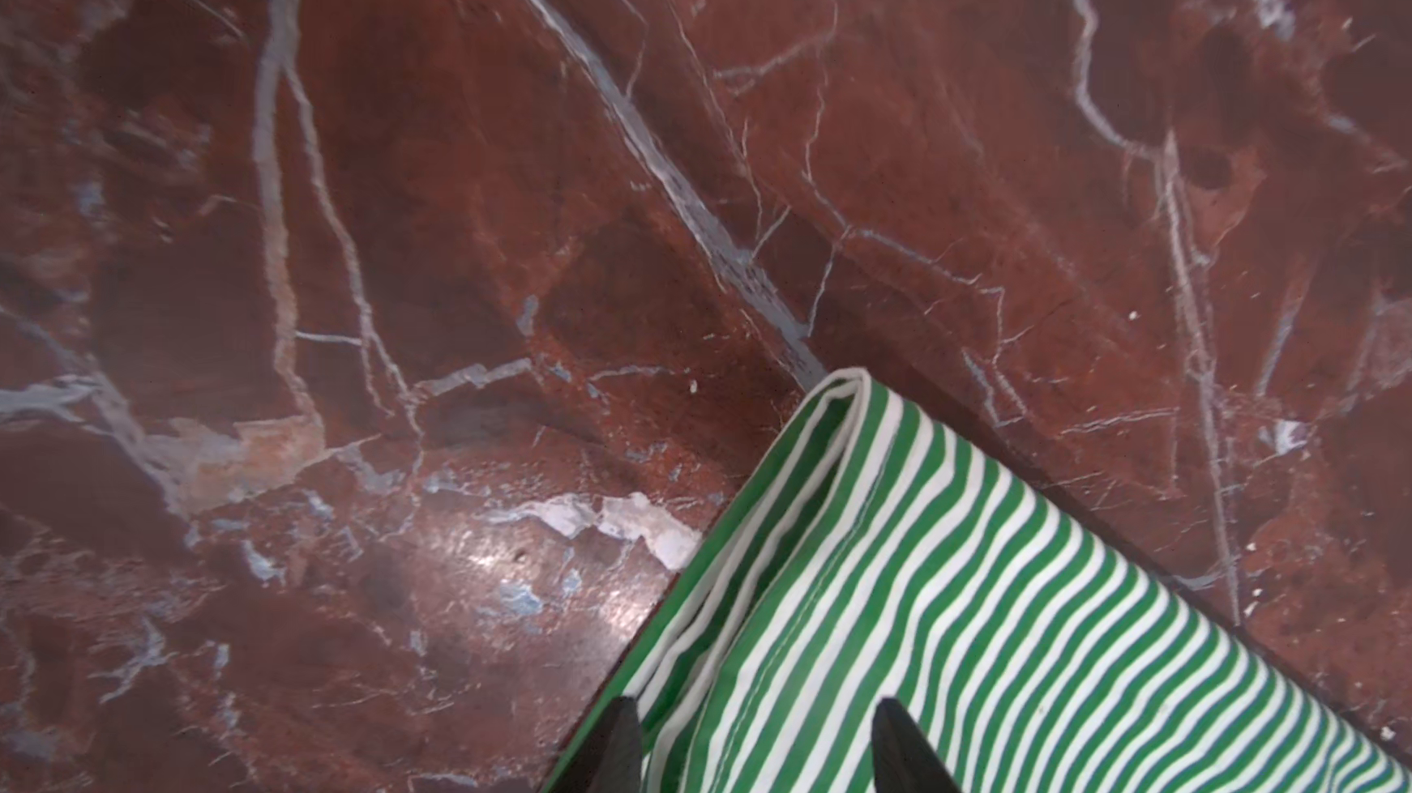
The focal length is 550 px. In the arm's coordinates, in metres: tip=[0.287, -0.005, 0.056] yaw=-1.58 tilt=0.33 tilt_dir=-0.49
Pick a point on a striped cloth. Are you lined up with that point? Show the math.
Striped cloth: at (1157, 776)
Going straight down, the gripper lands at: (735, 632)
Gap right in the picture ≈ 0.134 m
Gap up in the picture ≈ -0.065 m
Picture right, in the arm's axes = (cos(yaw), sin(yaw)) = (cos(-1.58), sin(-1.58)) = (-0.009, -1.000)
Picture up, in the arm's axes = (-sin(yaw), cos(yaw)) = (1.000, -0.009)
Move = gap right × picture right + gap up × picture up = 0.134 × (-0.009, -1.000) + (-0.065) × (1.000, -0.009) = (-0.066, -0.133) m
Goal = tip + move = (0.287, -0.005) + (-0.066, -0.133) = (0.221, -0.138) m
Length of the move = √((-0.066)² + (-0.133)²) = 0.148 m
Lined up (within 0.02 m)? 0.148 ≥ 0.02, so no
